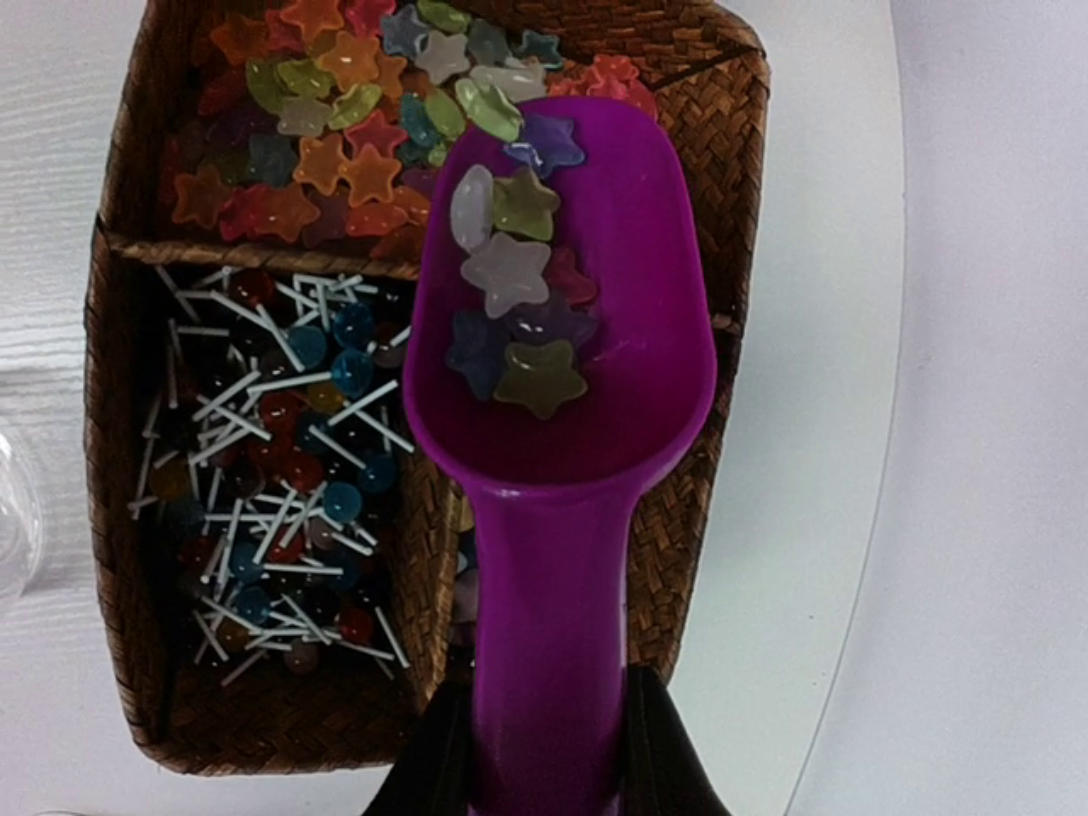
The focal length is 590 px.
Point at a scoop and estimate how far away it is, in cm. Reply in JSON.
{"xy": [553, 488], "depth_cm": 8.0}
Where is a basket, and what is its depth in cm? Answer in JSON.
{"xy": [334, 718], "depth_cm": 17.4}
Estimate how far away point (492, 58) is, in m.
0.194
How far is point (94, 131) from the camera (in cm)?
15.2
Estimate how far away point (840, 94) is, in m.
0.297
